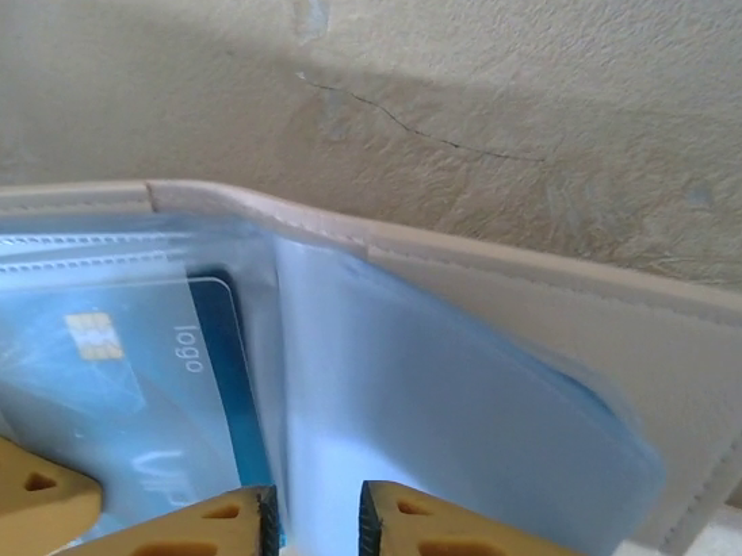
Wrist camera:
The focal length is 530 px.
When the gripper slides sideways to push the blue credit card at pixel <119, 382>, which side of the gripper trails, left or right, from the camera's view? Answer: right
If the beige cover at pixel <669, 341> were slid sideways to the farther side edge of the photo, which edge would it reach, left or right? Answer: left
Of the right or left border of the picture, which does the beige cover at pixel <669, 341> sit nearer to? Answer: right
